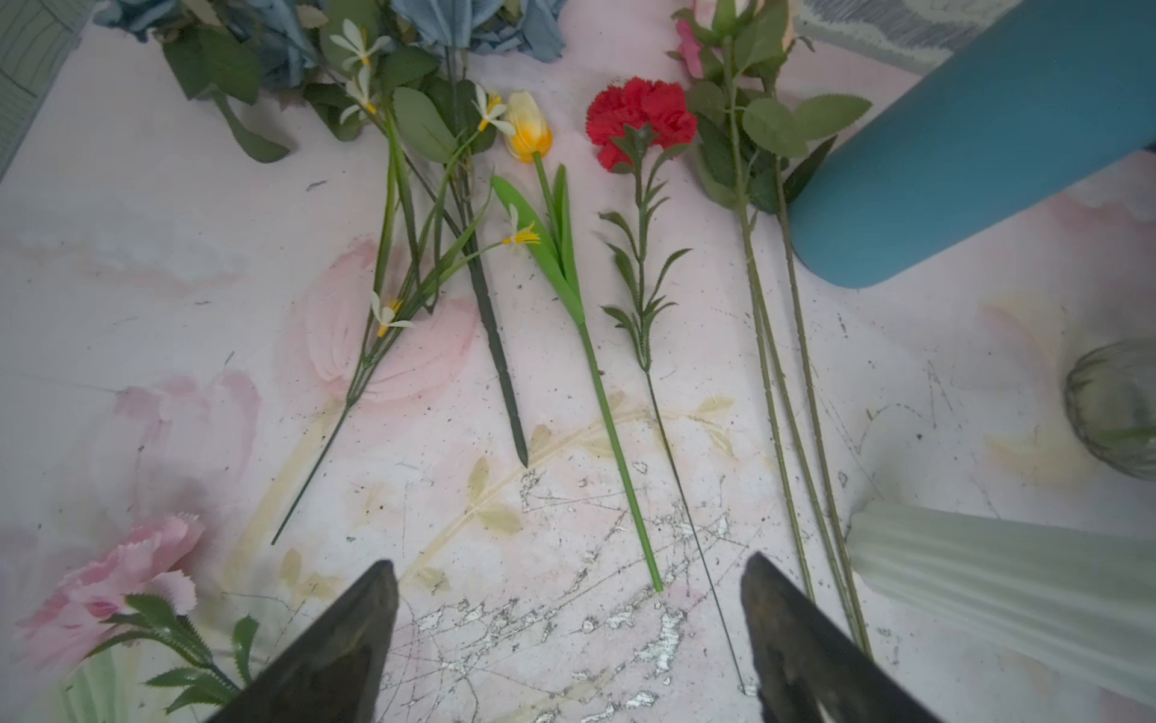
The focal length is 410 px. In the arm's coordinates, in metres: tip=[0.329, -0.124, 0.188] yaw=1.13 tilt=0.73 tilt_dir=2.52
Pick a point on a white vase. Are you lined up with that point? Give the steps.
White vase: at (1001, 581)
Spot straight below the gripper: (527, 506)
Error right in the picture: about 0.236 m
Error up in the picture: about -0.031 m
Picture right, in the arm's axes = (cos(yaw), sin(yaw)) = (cos(1.13), sin(1.13)) = (0.427, 0.904)
Picture up, in the arm's axes = (-sin(yaw), cos(yaw)) = (-0.904, 0.427)
Move = error right * picture right + error up * picture up = 0.236 * (0.427, 0.904) + (-0.031) * (-0.904, 0.427) = (0.129, 0.200) m
New position = tip + move = (0.329, -0.124) + (0.129, 0.200) = (0.458, 0.076) m
Distance to move = sqrt(0.129^2 + 0.200^2) = 0.238 m
Lined up (within 0.02 m)? 0.238 >= 0.02, so no
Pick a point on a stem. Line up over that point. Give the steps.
Stem: at (596, 375)
Spot straight below the gripper: (527, 506)
Error right in the picture: about 0.044 m
Error up in the picture: about 0.080 m
Picture right, in the arm's axes = (cos(yaw), sin(yaw)) = (cos(1.13), sin(1.13)) = (0.427, 0.904)
Picture up, in the arm's axes = (-sin(yaw), cos(yaw)) = (-0.904, 0.427)
Move = error right * picture right + error up * picture up = 0.044 * (0.427, 0.904) + 0.080 * (-0.904, 0.427) = (-0.054, 0.074) m
New position = tip + move = (0.329, -0.124) + (-0.054, 0.074) = (0.275, -0.050) m
Distance to move = sqrt((-0.054)^2 + 0.074^2) = 0.092 m
Lined up before moving (within 0.02 m)? 0.092 >= 0.02, so no
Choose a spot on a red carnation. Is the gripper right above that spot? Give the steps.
Red carnation: at (652, 101)
Spot straight below the gripper: (527, 506)
Error right in the picture: about 0.073 m
Error up in the picture: about 0.239 m
Picture right, in the arm's axes = (cos(yaw), sin(yaw)) = (cos(1.13), sin(1.13)) = (0.427, 0.904)
Picture up, in the arm's axes = (-sin(yaw), cos(yaw)) = (-0.904, 0.427)
Move = error right * picture right + error up * picture up = 0.073 * (0.427, 0.904) + 0.239 * (-0.904, 0.427) = (-0.185, 0.168) m
New position = tip + move = (0.329, -0.124) + (-0.185, 0.168) = (0.144, 0.044) m
Distance to move = sqrt((-0.185)^2 + 0.168^2) = 0.250 m
Lined up (within 0.02 m)? 0.250 >= 0.02, so no
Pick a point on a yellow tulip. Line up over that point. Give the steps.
Yellow tulip: at (531, 139)
Spot straight below the gripper: (527, 506)
Error right in the picture: about -0.003 m
Error up in the picture: about 0.227 m
Picture right, in the arm's axes = (cos(yaw), sin(yaw)) = (cos(1.13), sin(1.13)) = (0.427, 0.904)
Picture up, in the arm's axes = (-sin(yaw), cos(yaw)) = (-0.904, 0.427)
Move = error right * picture right + error up * picture up = -0.003 * (0.427, 0.904) + 0.227 * (-0.904, 0.427) = (-0.206, 0.094) m
New position = tip + move = (0.329, -0.124) + (-0.206, 0.094) = (0.123, -0.030) m
Distance to move = sqrt((-0.206)^2 + 0.094^2) = 0.226 m
Lined up before moving (within 0.02 m)? 0.226 >= 0.02, so no
